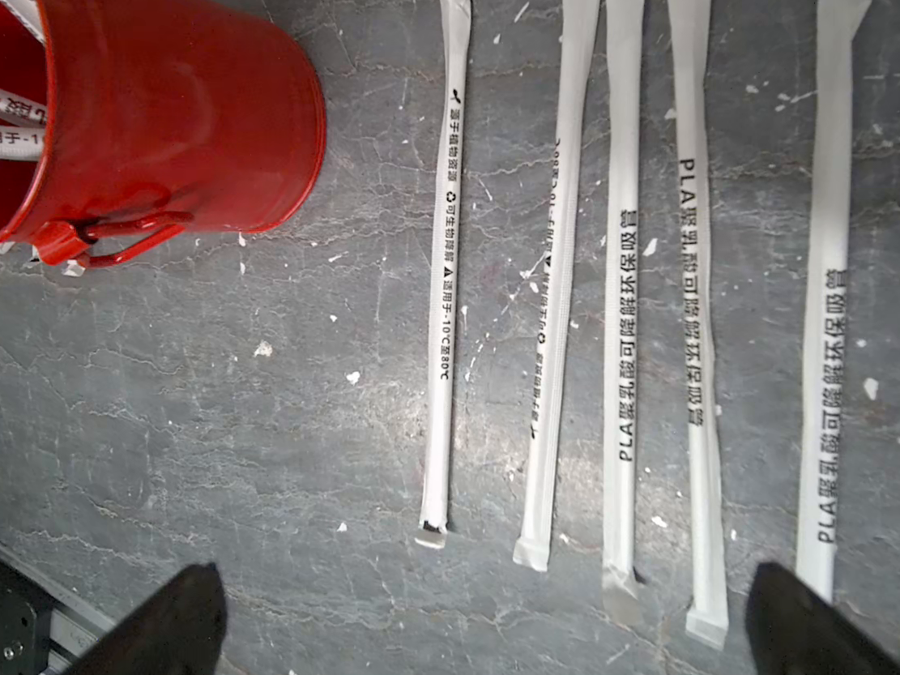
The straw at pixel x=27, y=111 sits 20 cm from the gripper's fingertips.
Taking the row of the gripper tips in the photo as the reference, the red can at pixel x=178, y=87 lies above it.
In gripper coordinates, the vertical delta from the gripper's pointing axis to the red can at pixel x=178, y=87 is 6 cm up.
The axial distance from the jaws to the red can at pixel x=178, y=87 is 12 cm.
